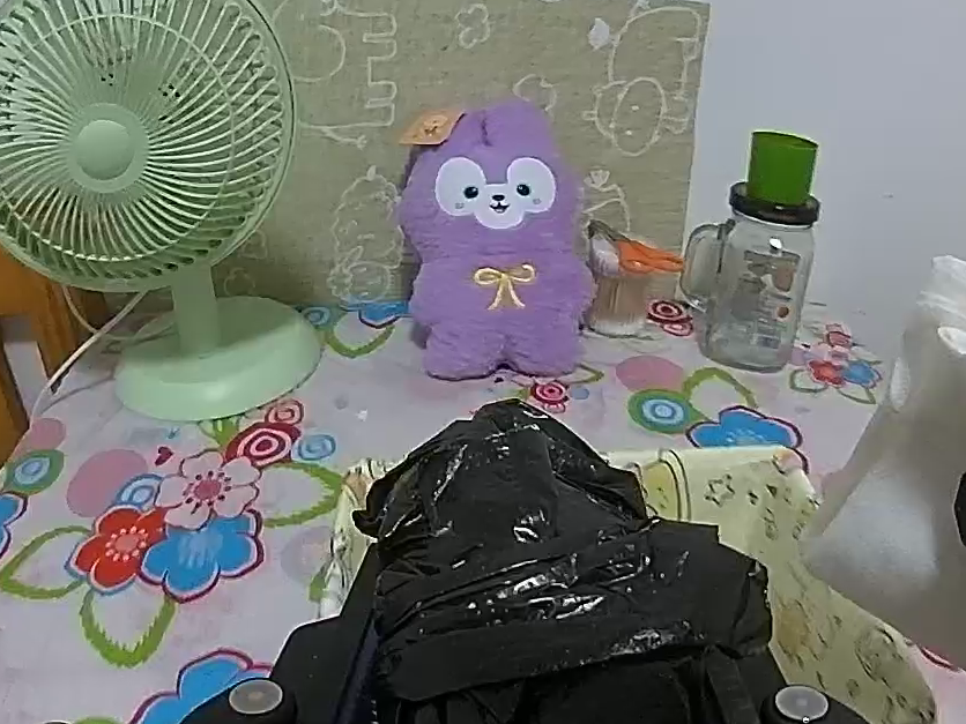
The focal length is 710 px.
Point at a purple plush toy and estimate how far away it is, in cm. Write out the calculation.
Position in the image: (498, 256)
Edge pixels: (408, 251), (586, 231)
Span in pixels = √((586 - 408)² + (251 - 231)²) = 179 px
Physical span ≈ 13.8 cm
Depth = focal length · physical span / span in pixels = 710 · 13.8 / 179 = 54.7 cm
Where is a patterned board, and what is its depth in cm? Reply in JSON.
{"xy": [585, 83], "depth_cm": 56.5}
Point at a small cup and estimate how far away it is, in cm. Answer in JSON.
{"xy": [625, 291], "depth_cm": 57.8}
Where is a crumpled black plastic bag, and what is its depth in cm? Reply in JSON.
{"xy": [562, 649], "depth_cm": 8.5}
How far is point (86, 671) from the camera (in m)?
0.284
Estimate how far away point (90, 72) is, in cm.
30.8
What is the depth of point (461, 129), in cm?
53.6
